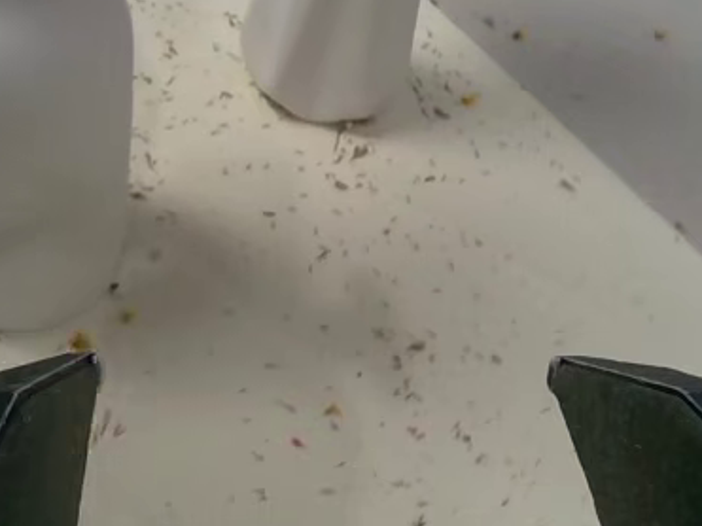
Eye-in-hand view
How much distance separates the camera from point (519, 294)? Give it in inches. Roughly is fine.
12 inches.
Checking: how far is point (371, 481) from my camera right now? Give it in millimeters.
227 millimeters.
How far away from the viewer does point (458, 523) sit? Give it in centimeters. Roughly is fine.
23 centimeters.
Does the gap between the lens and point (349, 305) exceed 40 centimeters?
Nope.
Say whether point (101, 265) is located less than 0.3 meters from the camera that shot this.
Yep.
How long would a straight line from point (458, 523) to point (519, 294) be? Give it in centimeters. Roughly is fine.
10 centimeters.
